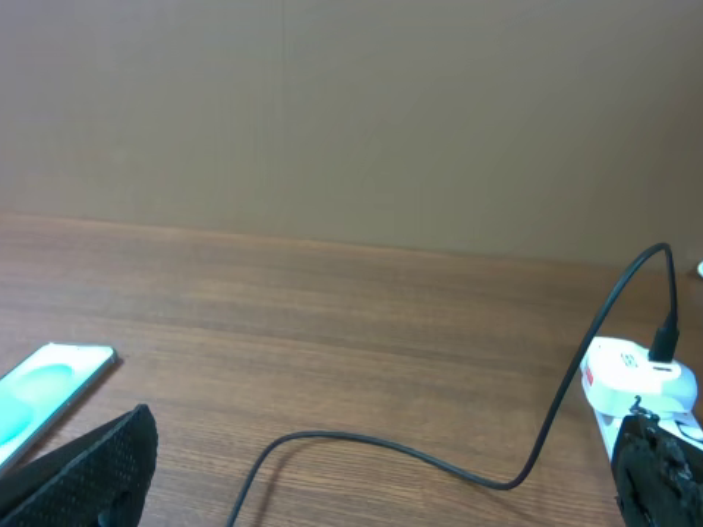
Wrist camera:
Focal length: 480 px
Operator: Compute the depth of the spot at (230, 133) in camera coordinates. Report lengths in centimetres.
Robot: Approximately 62.4 centimetres
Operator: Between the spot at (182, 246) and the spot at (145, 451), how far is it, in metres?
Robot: Approximately 0.577 metres
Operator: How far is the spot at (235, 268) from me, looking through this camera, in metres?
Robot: Approximately 0.582 metres
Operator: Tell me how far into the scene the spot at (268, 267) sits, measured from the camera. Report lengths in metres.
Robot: Approximately 0.587 metres
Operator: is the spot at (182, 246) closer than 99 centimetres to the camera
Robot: Yes
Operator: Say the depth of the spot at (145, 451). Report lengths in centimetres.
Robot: Approximately 9.4 centimetres
